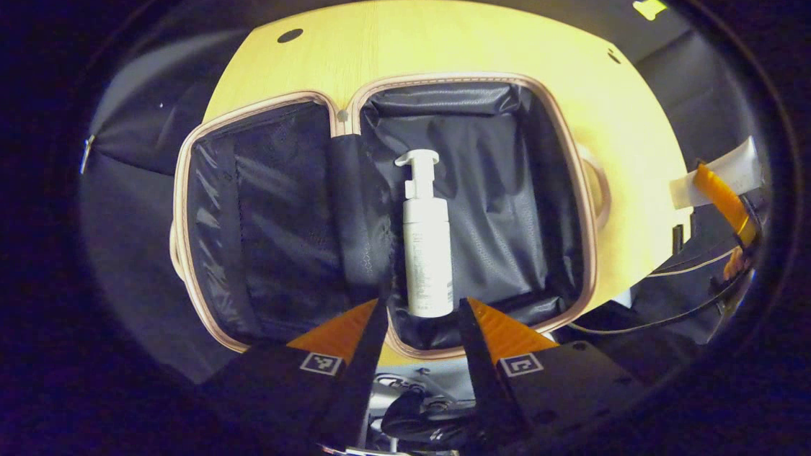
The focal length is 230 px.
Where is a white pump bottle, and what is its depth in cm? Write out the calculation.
Location: (426, 226)
Edge pixels: (404, 235), (448, 231)
Apparent size = √((448 − 404)² + (235 − 231)²) = 44 px
Actual size ≈ 4.2 cm
Distance = focal length × actual size / apparent size = 230 × 4.2 / 44 = 22.0 cm
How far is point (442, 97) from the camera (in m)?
0.237
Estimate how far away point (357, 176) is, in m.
0.190
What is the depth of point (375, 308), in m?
0.130
